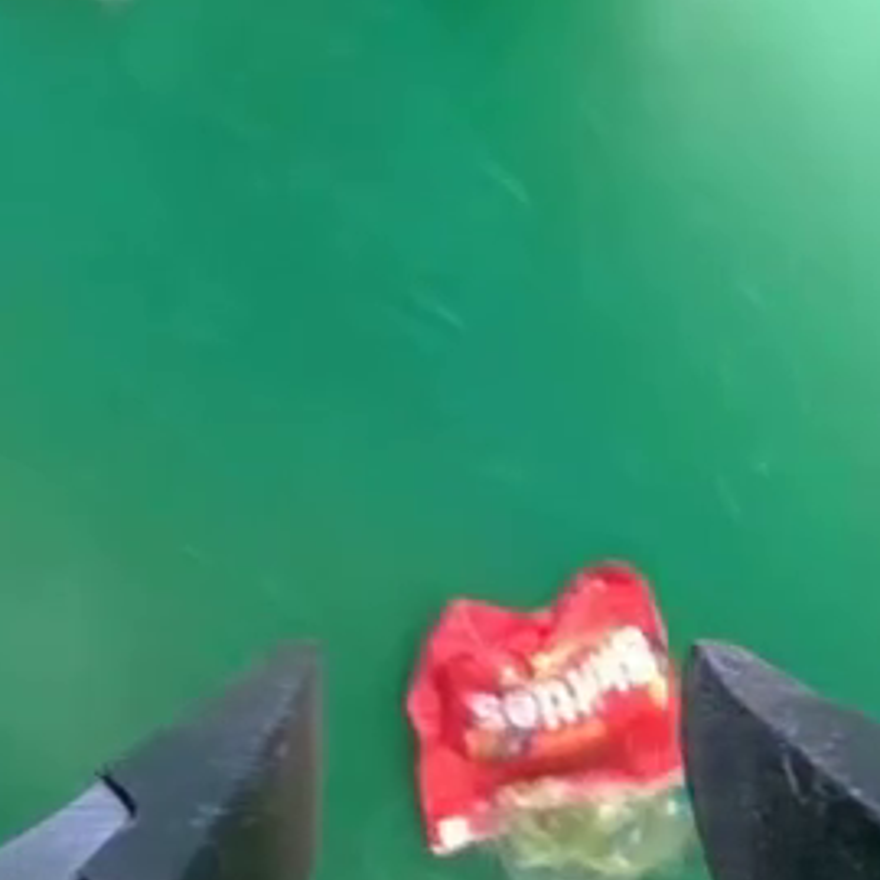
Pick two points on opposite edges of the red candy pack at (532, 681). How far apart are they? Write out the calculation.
Real span ≈ 5.5 cm
Edge pixels: (515, 609), (561, 796)
Span in the image = √((561 - 515)² + (796 - 609)²) = 193 px
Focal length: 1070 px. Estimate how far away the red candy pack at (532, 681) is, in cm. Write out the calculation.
Depth = focal length · real span / span in the image = 1070 · 5.5 / 193 = 30.5 cm
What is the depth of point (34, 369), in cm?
31.7
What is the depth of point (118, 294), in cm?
32.5
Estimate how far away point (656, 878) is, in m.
0.308
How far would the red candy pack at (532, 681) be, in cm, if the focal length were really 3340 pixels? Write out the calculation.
Depth = focal length · real span / span in the image = 3340 · 5.5 / 193 = 95.2 cm
